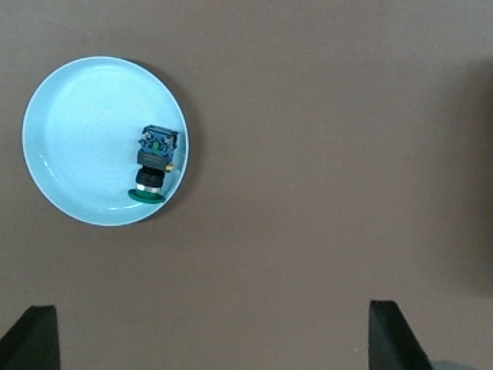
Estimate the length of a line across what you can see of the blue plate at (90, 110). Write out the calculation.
True size: about 18.3 cm
Opposite edges: (105, 57), (105, 225)
Apparent size = 225 - 57 = 168 px
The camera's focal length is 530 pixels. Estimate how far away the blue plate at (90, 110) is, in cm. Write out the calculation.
Distance = focal length * true size / apparent size = 530 * 18.3 / 168 = 57.7 cm
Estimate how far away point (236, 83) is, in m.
0.558
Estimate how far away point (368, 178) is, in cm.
55.6
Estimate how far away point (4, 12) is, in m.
0.577
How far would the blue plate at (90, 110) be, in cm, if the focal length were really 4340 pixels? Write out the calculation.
Distance = focal length * true size / apparent size = 4340 * 18.3 / 168 = 472.8 cm
